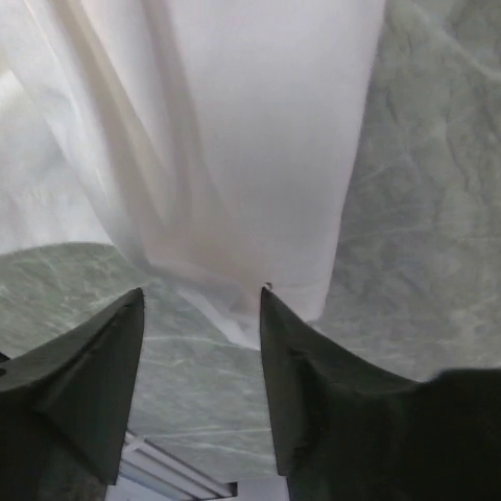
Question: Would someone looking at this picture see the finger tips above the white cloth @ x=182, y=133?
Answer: no

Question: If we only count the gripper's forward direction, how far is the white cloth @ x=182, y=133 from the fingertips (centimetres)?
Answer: ~2.6 cm

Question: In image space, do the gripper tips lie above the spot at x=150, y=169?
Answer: no

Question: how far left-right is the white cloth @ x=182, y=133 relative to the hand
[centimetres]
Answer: 0.5 cm to the left

